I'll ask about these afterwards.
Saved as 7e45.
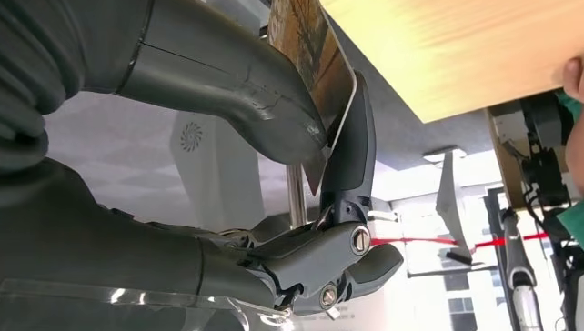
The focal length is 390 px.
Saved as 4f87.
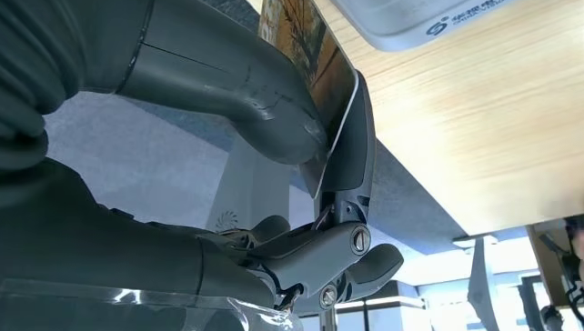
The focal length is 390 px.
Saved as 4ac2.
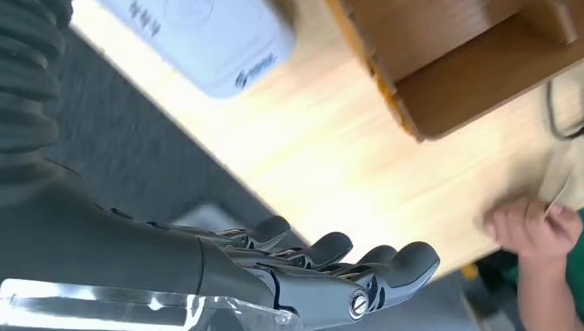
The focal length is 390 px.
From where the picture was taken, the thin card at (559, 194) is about 53.2 cm away.
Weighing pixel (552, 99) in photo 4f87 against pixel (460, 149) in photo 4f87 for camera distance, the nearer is pixel (552, 99) in photo 4f87.
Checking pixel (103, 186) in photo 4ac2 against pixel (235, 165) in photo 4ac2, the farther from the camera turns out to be pixel (103, 186) in photo 4ac2.
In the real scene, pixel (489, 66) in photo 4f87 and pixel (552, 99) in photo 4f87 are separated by 7.4 cm, point to point.
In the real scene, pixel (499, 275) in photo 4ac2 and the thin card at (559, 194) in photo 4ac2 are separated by 44.3 cm, point to point.
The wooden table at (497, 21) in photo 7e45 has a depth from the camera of 34.6 cm.
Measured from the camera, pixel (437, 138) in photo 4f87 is 31.7 cm away.
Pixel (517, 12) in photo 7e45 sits 33.7 cm from the camera.
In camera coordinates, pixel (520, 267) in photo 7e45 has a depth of 155.4 cm.
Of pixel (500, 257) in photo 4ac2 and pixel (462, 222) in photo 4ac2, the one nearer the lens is pixel (462, 222) in photo 4ac2.
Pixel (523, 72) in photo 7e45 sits 44.9 cm from the camera.
